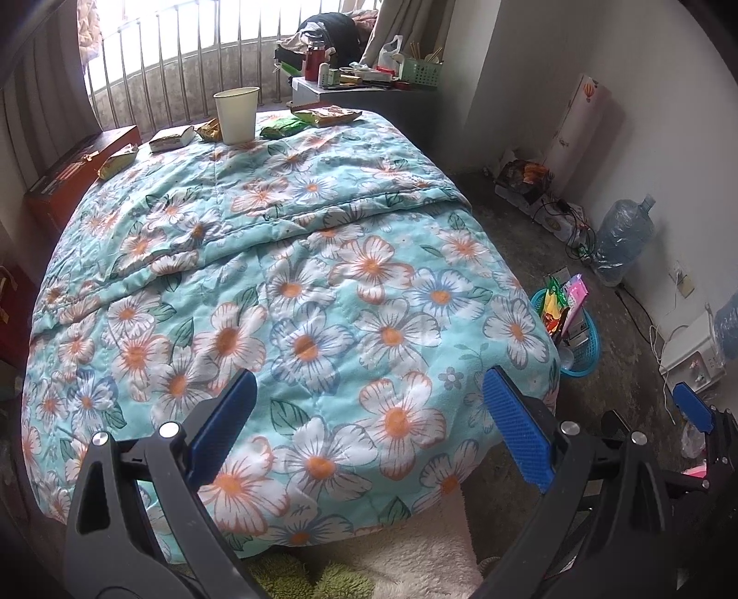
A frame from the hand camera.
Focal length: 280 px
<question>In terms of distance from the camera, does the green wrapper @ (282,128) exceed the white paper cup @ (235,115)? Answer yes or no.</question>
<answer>Yes.</answer>
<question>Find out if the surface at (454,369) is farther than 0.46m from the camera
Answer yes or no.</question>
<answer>No.</answer>
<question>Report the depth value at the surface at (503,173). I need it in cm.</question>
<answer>Close to 116.5cm.</answer>
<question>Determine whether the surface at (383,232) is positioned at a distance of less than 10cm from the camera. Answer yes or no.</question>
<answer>No.</answer>
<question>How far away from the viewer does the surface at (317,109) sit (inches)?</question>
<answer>That's 17.1in.</answer>
